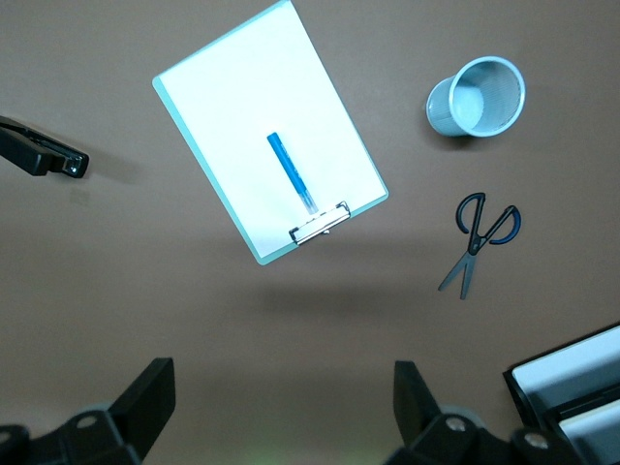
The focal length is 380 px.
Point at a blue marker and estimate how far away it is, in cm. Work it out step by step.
Pixel: (276, 144)
Edge pixels: (271, 134), (314, 213)
Size in pixels = √((314 - 271)² + (213 - 134)²) = 90 px
Physical size ≈ 12.7 cm
Depth = focal length × physical size / size in pixels = 380 × 12.7 / 90 = 53.6 cm
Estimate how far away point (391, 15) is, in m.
0.509
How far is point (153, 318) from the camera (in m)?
0.590
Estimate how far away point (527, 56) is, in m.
0.517
